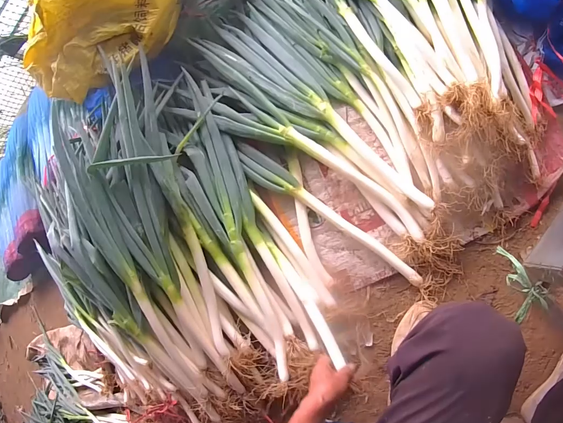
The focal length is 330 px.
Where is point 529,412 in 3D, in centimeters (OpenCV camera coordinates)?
(51.7, 41.4, 45.5)

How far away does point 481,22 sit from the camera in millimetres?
512

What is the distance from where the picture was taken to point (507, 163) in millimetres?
552

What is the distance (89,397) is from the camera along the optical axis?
98.1cm

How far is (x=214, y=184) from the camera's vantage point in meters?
0.760

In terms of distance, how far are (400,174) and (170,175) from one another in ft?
1.672

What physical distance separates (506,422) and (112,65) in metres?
1.264

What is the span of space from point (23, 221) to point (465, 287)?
5.304 ft

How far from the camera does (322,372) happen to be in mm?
526

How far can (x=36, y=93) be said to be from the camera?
3.782ft

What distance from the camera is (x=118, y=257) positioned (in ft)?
2.153

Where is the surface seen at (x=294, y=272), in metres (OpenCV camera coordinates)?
(0.028, 0.131, 0.708)

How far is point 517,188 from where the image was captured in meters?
0.554

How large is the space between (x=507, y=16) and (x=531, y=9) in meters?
0.076

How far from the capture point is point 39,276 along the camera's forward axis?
134.7 cm

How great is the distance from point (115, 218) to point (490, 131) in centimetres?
78.1

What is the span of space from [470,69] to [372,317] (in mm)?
553

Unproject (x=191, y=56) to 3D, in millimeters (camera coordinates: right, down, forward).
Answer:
(-294, -492, 943)
